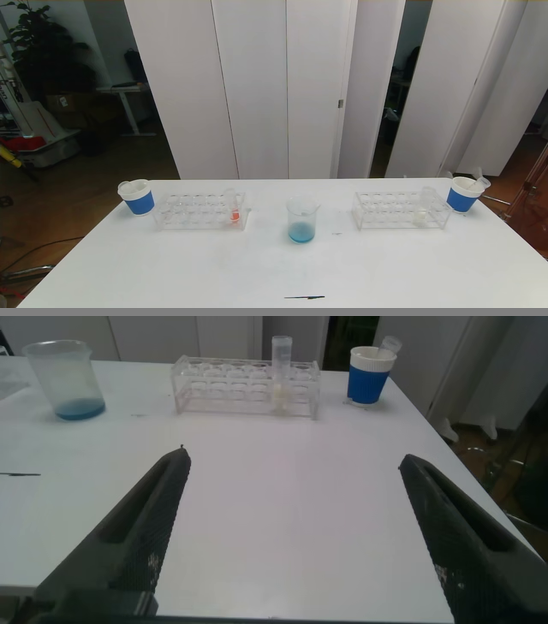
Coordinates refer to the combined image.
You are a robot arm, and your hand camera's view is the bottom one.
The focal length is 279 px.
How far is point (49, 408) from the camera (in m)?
0.468
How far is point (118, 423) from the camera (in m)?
0.439
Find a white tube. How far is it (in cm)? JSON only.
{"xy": [281, 372], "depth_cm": 43.9}
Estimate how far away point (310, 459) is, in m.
0.379
